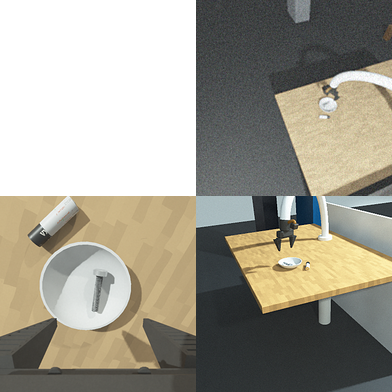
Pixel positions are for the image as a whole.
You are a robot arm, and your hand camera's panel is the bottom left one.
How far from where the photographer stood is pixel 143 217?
0.169 metres

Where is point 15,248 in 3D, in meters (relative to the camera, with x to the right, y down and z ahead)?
(-0.105, -0.059, 0.174)

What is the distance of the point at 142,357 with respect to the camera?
23.3cm

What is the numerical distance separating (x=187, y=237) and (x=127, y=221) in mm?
87

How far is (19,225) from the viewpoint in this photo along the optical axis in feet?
0.548

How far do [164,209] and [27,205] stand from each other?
0.556 feet

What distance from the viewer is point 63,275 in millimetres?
181

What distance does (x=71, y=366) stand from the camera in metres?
0.231

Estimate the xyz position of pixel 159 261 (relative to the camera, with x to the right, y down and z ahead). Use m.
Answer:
(0.087, -0.046, 0.186)

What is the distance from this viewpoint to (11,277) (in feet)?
0.606

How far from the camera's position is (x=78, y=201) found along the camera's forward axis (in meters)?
0.162

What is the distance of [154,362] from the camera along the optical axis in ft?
0.778

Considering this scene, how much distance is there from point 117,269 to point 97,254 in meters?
0.031

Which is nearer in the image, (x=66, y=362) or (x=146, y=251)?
(x=146, y=251)

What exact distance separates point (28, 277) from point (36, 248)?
0.135ft
